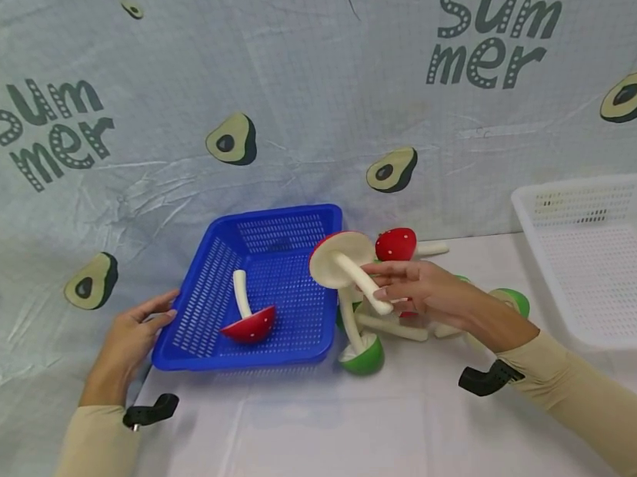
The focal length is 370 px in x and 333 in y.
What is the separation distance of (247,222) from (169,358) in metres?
0.317

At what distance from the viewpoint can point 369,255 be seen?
1.725 ft

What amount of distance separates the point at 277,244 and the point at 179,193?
0.675 feet

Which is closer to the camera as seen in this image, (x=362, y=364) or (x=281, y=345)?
(x=362, y=364)

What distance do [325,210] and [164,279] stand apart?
0.347 meters

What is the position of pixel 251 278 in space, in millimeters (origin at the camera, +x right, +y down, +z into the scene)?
(-130, 89, 753)

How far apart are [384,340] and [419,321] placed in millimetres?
68

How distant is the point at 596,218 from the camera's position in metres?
0.621

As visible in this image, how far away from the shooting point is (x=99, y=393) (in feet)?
1.587

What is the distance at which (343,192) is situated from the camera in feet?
2.257

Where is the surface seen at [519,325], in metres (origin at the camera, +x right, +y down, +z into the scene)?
(0.216, 0.104, 0.367)

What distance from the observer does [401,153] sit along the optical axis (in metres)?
0.613

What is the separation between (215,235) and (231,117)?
254 mm

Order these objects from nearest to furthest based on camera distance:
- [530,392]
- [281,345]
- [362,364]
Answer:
1. [530,392]
2. [362,364]
3. [281,345]

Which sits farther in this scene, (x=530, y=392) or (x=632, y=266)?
(x=632, y=266)

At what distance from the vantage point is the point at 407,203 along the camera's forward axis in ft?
2.254

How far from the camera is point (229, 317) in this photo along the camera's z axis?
0.689 metres

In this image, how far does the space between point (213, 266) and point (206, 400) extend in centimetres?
25.2

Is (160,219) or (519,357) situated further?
(160,219)

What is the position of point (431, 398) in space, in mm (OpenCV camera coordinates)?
(163, 258, 507)

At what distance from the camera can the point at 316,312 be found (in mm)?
643

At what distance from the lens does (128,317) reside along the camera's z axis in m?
0.559

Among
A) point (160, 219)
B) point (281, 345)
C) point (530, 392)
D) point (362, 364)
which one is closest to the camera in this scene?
point (530, 392)
